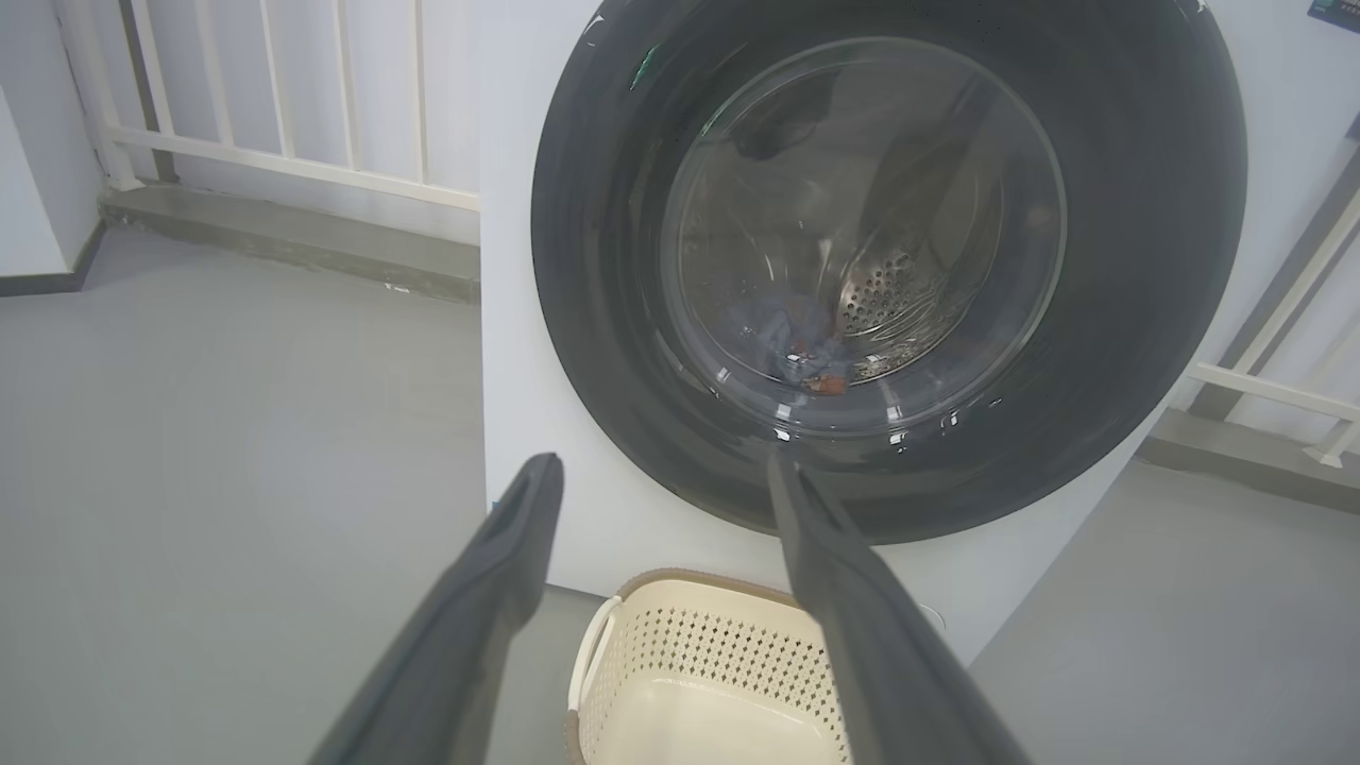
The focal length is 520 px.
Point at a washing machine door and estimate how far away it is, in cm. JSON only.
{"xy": [595, 266], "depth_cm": 40.7}
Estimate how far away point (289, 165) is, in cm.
119.4
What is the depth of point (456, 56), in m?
1.063
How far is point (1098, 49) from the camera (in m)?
0.285
